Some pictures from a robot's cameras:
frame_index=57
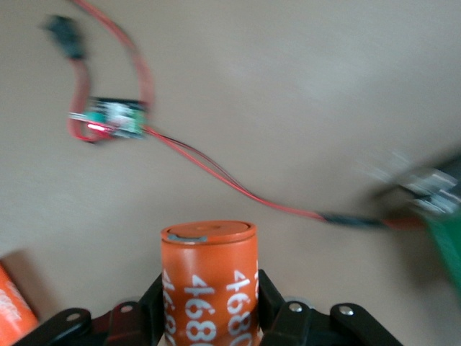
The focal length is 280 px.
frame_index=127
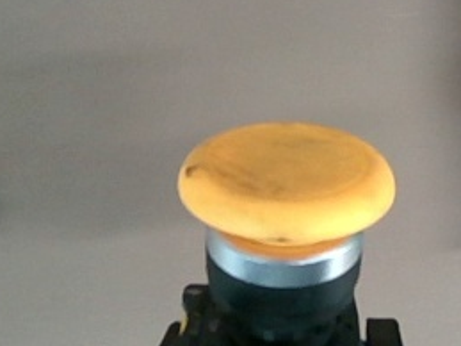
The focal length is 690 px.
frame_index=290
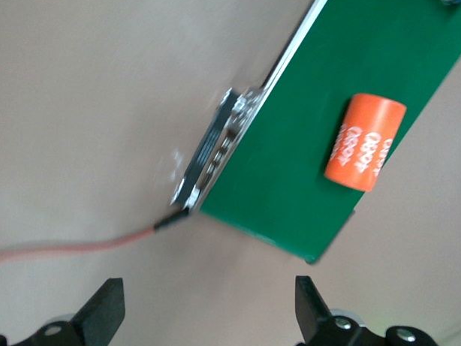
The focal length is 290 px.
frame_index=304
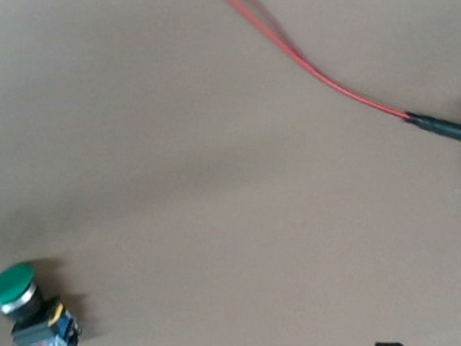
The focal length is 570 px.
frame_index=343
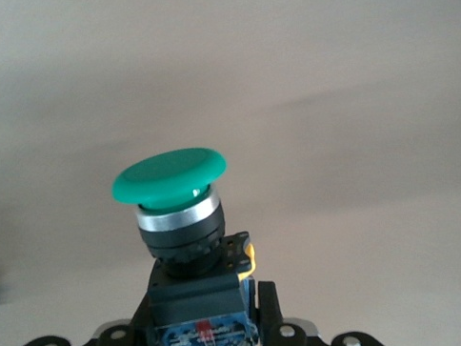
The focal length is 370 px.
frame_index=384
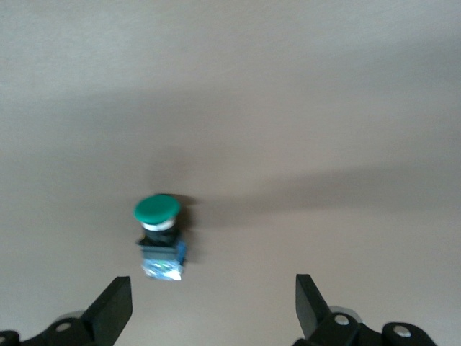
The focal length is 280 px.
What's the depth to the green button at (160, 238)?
I'd say 0.247 metres.

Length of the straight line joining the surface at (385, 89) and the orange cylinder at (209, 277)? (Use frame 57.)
Roughly 0.238 metres.

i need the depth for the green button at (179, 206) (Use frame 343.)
0.122 metres from the camera.

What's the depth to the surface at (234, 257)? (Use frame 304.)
Its depth is about 0.429 metres.

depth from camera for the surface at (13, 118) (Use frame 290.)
It's 0.292 metres away.

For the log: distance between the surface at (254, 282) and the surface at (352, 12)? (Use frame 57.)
Estimated: 0.250 metres.

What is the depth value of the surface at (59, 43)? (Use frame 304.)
I'd say 0.363 metres.

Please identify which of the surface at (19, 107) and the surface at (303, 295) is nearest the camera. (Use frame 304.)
The closer one is the surface at (19, 107).

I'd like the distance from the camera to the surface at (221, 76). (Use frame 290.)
Close to 0.317 metres.

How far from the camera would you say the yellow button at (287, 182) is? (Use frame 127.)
I'd say 0.127 metres.

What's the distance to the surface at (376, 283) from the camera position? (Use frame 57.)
0.275 metres from the camera.

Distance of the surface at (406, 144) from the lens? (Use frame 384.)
Roughly 0.223 metres from the viewpoint.

